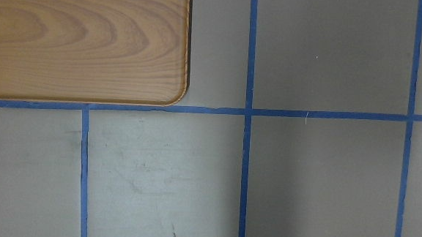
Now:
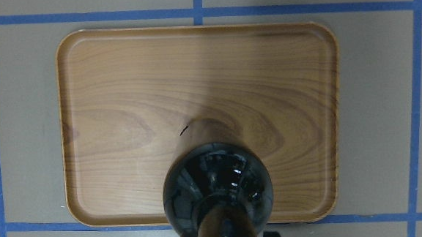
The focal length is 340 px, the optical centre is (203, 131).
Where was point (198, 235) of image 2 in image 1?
moved
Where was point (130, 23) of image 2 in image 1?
out of view
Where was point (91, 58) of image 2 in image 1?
out of view
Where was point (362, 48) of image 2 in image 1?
out of view
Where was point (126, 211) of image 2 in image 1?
[22, 91]
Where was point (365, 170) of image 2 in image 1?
[212, 71]
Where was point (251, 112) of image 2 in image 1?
[124, 17]
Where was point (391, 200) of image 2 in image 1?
[232, 97]
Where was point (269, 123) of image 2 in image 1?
[138, 27]
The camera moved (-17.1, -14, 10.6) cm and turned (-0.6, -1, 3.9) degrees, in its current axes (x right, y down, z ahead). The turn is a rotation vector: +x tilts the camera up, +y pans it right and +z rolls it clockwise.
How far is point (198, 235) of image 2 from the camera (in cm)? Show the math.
Same point in image 1: it moved, so can't triangulate
Depth ~ 15.9 cm
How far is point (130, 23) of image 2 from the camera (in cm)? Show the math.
Same point in image 1: out of view, so can't triangulate
Depth ~ 37.5 cm
